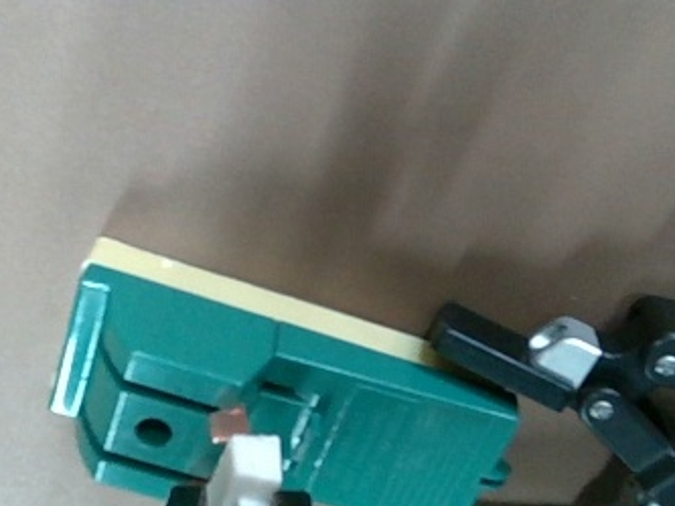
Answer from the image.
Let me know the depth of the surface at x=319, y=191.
approximately 20.4 cm

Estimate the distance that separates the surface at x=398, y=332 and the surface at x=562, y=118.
approximately 7.0 cm

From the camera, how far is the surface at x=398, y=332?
approximately 21.8 cm

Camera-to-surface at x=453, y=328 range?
approximately 19.6 cm

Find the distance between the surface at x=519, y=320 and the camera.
approximately 22.2 cm

